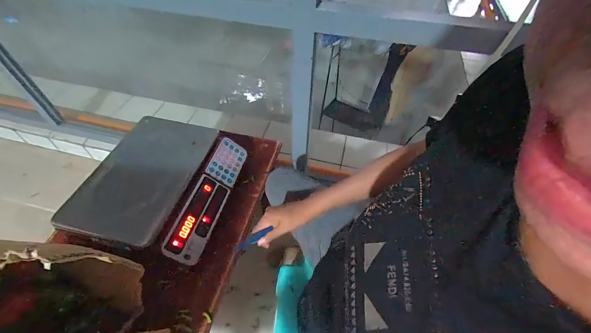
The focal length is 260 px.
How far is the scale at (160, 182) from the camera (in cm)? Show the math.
Opposite edges: (70, 195), (211, 235)
Actual size ~ 35.1 cm
Apparent size = sqrt((211 - 70)**2 + (235 - 195)**2) = 147 px
Depth = focal length * actual size / apparent size = 260 * 35.1 / 147 = 62.1 cm
